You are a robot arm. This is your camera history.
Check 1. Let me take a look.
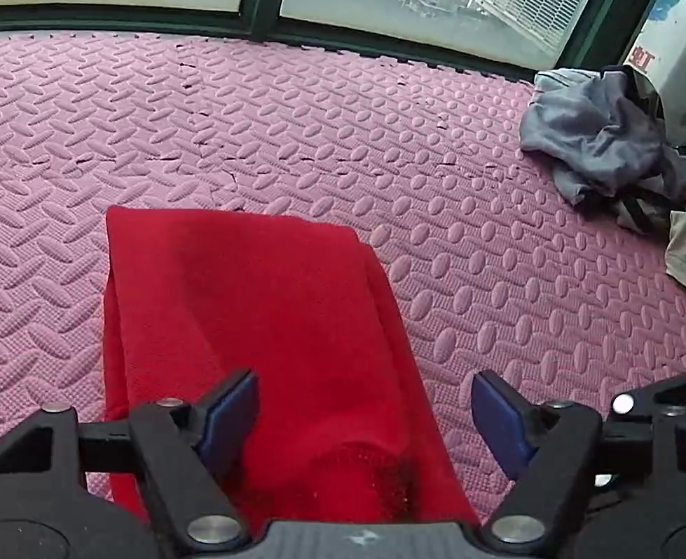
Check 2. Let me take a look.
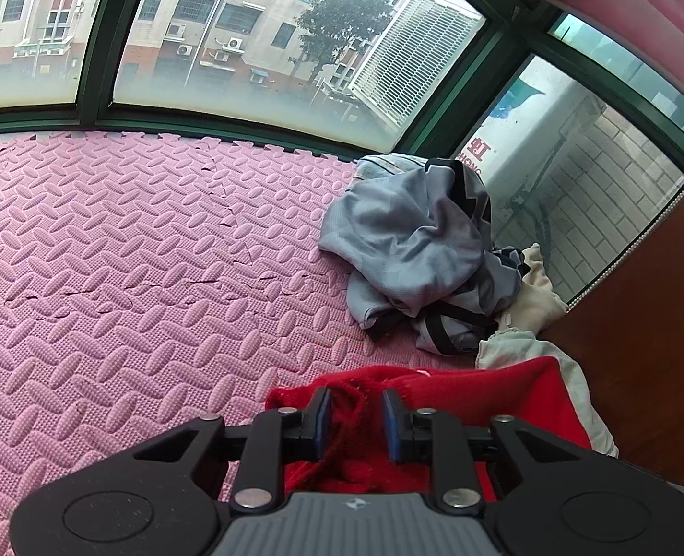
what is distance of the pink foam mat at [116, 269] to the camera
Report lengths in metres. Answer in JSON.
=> {"result_m": 0.260}
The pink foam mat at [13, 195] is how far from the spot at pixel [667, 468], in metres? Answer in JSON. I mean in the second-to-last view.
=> {"result_m": 0.405}
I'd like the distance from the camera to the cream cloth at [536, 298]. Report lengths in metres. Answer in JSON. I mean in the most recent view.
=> {"result_m": 0.443}
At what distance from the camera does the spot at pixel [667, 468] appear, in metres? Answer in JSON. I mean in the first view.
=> {"result_m": 0.066}
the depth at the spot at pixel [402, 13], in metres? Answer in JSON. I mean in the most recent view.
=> {"result_m": 0.479}
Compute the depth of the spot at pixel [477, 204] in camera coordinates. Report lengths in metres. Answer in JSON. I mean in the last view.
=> {"result_m": 0.415}
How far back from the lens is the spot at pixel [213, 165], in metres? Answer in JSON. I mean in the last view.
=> {"result_m": 0.433}
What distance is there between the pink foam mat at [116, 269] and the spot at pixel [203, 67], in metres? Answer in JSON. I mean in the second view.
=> {"result_m": 0.358}
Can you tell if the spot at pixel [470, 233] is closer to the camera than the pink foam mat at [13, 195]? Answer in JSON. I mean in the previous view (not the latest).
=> {"result": false}
